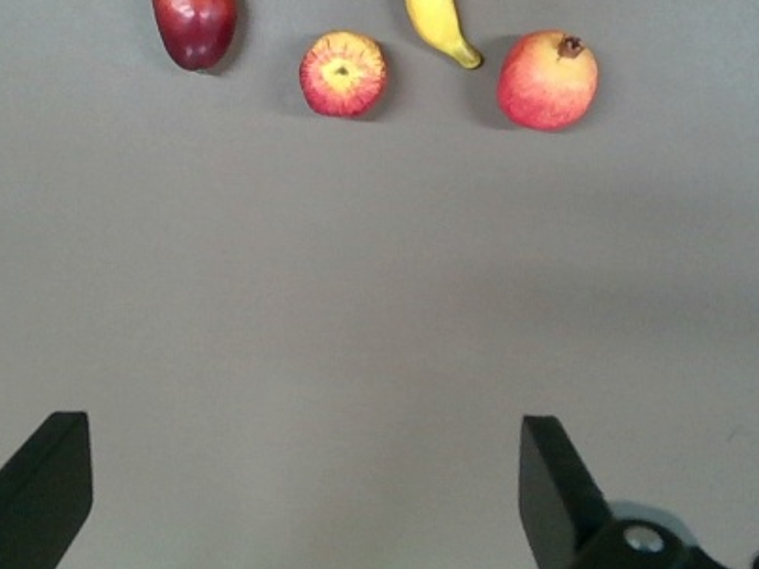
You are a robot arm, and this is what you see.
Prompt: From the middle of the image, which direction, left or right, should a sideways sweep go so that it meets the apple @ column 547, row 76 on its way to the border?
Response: Right.

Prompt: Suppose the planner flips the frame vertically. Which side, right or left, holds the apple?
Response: Right.

